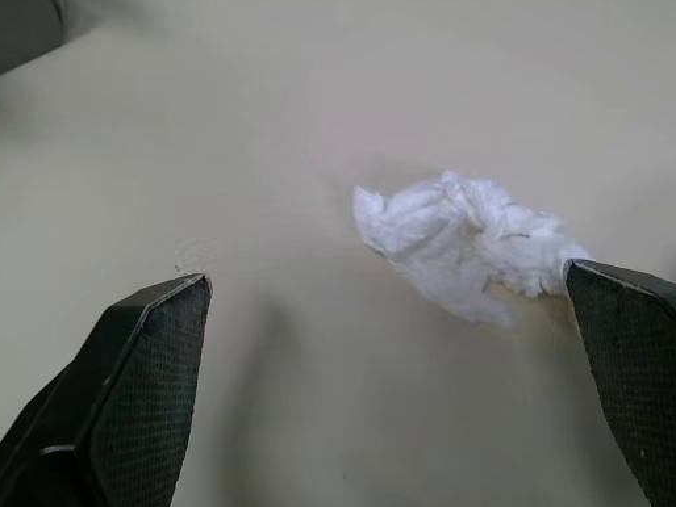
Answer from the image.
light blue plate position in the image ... can't see any light blue plate
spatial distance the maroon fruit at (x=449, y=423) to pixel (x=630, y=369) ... not in frame
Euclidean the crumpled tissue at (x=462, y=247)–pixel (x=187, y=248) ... 7.2 cm
